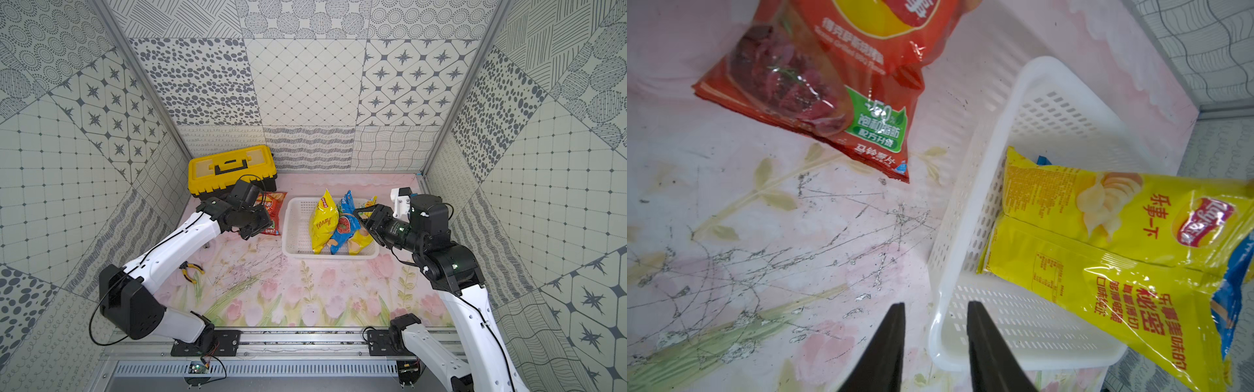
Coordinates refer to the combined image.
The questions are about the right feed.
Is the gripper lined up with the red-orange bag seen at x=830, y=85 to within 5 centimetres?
Nope
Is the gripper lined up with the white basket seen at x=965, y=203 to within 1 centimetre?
Nope
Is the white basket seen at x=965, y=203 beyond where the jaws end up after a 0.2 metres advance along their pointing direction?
Nope
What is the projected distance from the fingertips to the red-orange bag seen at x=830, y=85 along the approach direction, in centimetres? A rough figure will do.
11 centimetres
